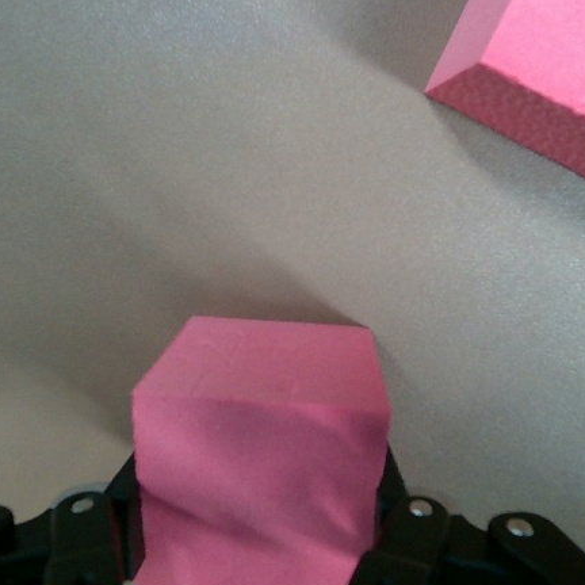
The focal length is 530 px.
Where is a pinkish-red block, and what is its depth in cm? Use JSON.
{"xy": [260, 417], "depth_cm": 11.8}
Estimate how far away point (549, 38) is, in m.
0.098
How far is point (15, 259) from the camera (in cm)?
17.2
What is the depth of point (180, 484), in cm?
12.2
